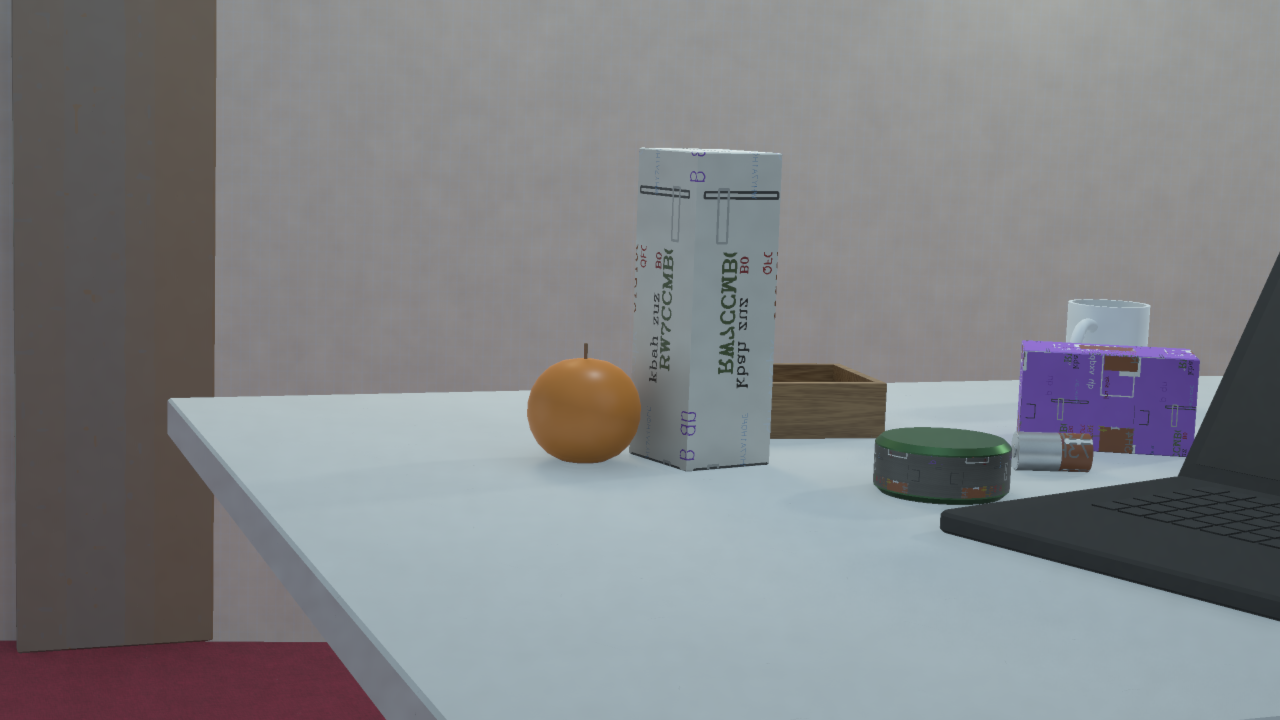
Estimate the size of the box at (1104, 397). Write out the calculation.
True size ≈ 12.3 cm
Endpoints: (1019, 392), (1196, 403)
Size in pixels = √((1196 - 1019)² + (403 - 392)²) = 177 px
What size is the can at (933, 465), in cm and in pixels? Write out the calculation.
True size ≈ 8.3 cm
Endpoints: (874, 462), (1010, 470)
Size in pixels = √((1010 - 874)² + (470 - 462)²) = 136 px
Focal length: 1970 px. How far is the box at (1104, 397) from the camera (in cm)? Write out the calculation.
Depth = focal length × true size / size in pixels = 1970 × 12.3 / 177 = 136.9 cm
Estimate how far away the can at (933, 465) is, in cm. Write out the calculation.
Depth = focal length × true size / size in pixels = 1970 × 8.3 / 136 = 120.2 cm
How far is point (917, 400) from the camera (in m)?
1.62
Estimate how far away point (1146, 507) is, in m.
1.15
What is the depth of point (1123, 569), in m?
1.02
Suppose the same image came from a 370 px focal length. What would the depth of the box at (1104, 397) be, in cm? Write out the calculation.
Depth = focal length × true size / size in pixels = 370 × 12.3 / 177 = 25.7 cm
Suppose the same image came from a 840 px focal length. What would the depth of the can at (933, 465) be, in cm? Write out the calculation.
Depth = focal length × true size / size in pixels = 840 × 8.3 / 136 = 51.3 cm
